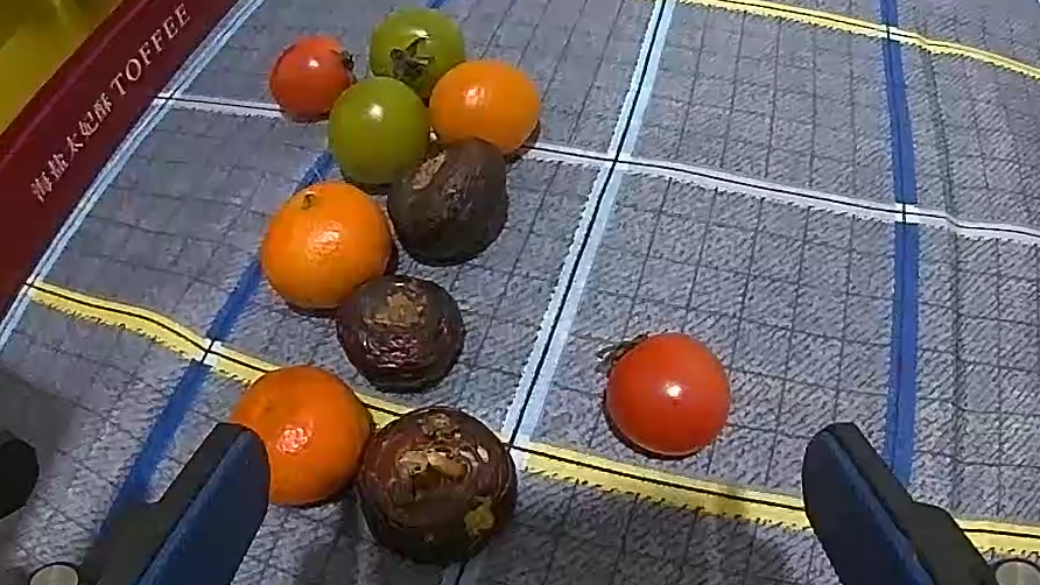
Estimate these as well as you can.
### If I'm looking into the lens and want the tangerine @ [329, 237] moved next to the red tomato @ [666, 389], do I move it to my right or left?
left

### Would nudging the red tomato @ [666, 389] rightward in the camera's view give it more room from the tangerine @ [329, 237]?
yes

